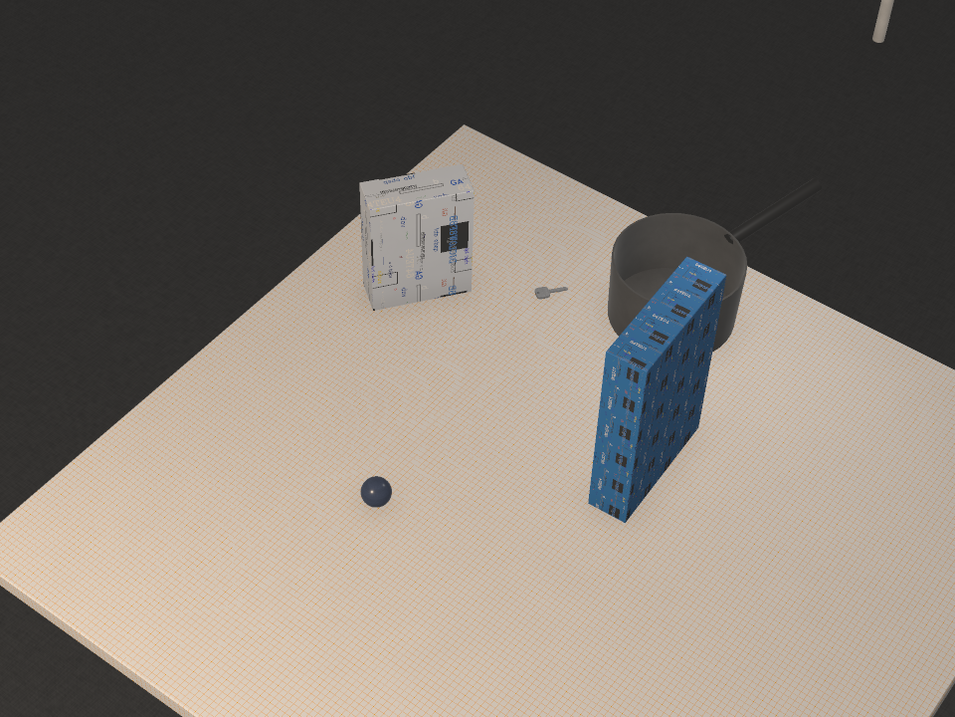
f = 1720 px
Query: Depth of the ball at (376, 491) from the viewer?
Result: Its depth is about 2.34 m.
Query: The box at (655, 387) — depth?
Result: Estimated at 2.19 m.
Query: how far away is the spot at (401, 227) from the camera in this shot
Result: Somewhere near 2.50 m.
Query: what depth is the spot at (819, 653) at
Result: Maybe 2.22 m.
Query: what depth is the spot at (554, 247) at
Result: That's 2.72 m.
Query: Which one is less deep in the scene, the spot at (653, 476) or the spot at (718, 102)?
Result: I'd say the spot at (653, 476).
Query: Along the viewing direction, how far away is the spot at (795, 379)?
Result: Its depth is about 2.54 m.
Query: For this image, is the spot at (5, 612) less than 2 m away from the camera?
Result: No.
